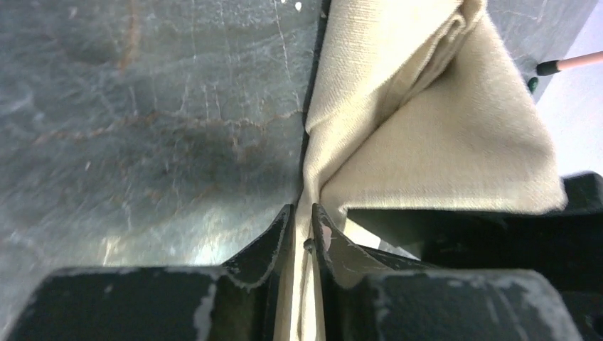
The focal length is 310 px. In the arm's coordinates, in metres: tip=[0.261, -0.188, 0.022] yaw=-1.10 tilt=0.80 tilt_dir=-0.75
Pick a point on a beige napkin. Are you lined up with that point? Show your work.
Beige napkin: pixel (430, 140)
Where the gripper would land, going straight down: (283, 196)
Gap right in the image ≈ 0.053 m
Gap up in the image ≈ 0.030 m
Image right, in the arm's axes = (cos(yaw), sin(yaw)) = (cos(-1.10), sin(-1.10)) = (0.454, -0.891)
Image up, in the arm's axes = (-sin(yaw), cos(yaw)) = (0.891, 0.454)
Move = gap right × image right + gap up × image up = 0.053 × (0.454, -0.891) + 0.030 × (0.891, 0.454) = (0.051, -0.034) m
New position = tip + move = (0.261, -0.188) + (0.051, -0.034) = (0.312, -0.222) m
Distance to move = √(0.051² + (-0.034)²) = 0.061 m
Lined up (within 0.02 m)? 0.061 ≥ 0.02, so no
